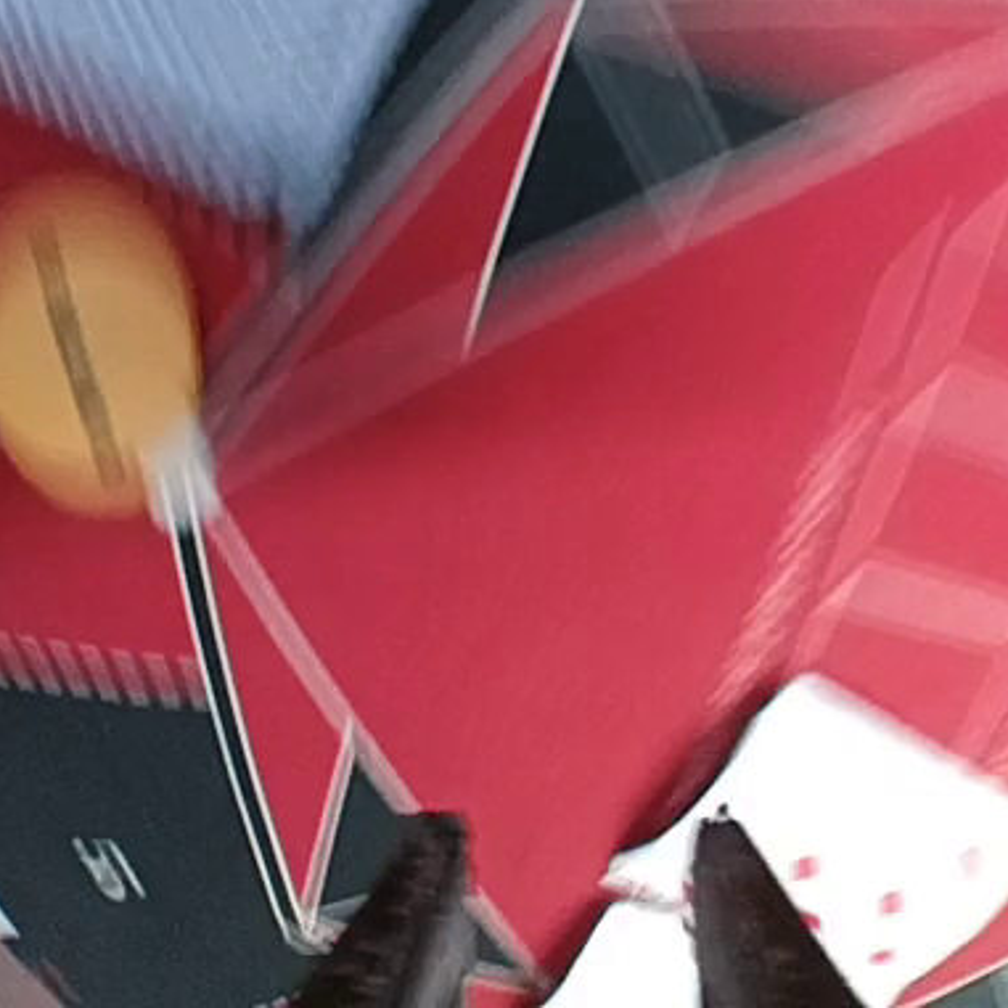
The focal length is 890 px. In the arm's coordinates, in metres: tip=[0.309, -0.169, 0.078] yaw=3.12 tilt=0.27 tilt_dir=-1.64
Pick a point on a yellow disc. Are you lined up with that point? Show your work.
Yellow disc: pixel (83, 332)
Going straight down, the gripper lands at: (577, 624)
Gap right in the image ≈ -0.089 m
Gap up in the image ≈ 0.055 m
Image right, in the arm's axes = (cos(yaw), sin(yaw)) = (cos(3.12), sin(3.12)) = (-1.000, 0.022)
Image up, in the arm's axes = (-sin(yaw), cos(yaw)) = (-0.022, -1.000)
Move = gap right × image right + gap up × image up = -0.089 × (-1.000, 0.022) + 0.055 × (-0.022, -1.000) = (0.088, -0.057) m
New position = tip + move = (0.309, -0.169) + (0.088, -0.057) = (0.397, -0.226) m
Distance to move = √(0.088² + (-0.057)²) = 0.105 m
Lined up (within 0.02 m)? 0.105 ≥ 0.02, so no
